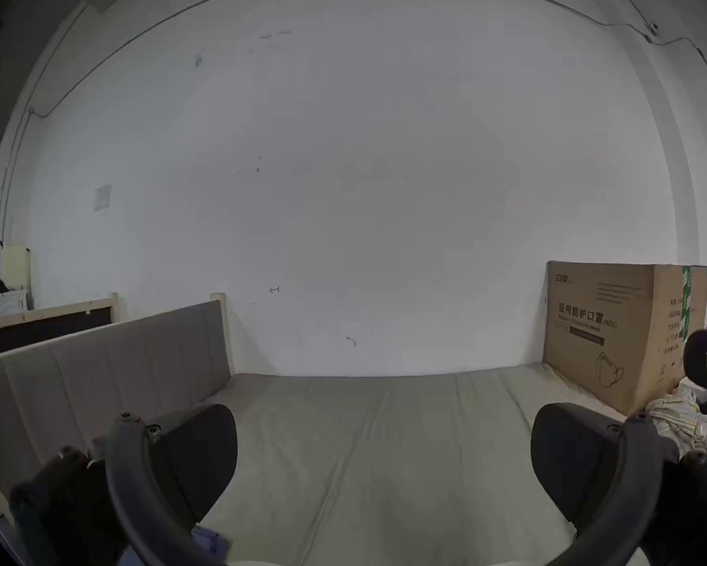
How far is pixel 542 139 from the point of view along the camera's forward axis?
35.90 inches

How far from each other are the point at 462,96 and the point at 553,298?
3.402 feet

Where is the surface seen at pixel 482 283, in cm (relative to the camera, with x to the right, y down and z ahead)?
(54.1, 0.4, 101.2)

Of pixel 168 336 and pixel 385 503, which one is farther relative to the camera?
pixel 168 336

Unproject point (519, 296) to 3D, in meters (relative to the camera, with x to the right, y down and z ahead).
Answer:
(0.727, 0.061, 0.998)

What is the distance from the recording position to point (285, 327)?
3.674 feet

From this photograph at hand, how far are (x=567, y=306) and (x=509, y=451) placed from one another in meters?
0.694

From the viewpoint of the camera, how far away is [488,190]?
3.198 feet

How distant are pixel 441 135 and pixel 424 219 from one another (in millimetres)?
396

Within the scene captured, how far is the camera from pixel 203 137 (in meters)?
1.101

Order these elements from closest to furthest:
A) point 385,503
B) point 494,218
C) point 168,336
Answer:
point 385,503 → point 168,336 → point 494,218

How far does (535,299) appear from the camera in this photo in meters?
0.989

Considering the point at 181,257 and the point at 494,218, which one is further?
the point at 181,257

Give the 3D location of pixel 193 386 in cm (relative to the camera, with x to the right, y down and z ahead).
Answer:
(-59.6, 37.5, 81.1)

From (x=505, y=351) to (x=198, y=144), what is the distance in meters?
1.832

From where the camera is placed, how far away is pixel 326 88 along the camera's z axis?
1.014 meters

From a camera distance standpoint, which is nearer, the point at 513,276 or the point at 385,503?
the point at 385,503

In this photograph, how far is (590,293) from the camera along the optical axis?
697mm

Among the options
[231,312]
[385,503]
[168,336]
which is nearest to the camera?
[385,503]

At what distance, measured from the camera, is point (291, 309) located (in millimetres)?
1110

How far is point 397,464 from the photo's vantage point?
0.529 m

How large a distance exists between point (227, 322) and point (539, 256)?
146.5 cm

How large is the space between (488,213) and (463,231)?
145mm
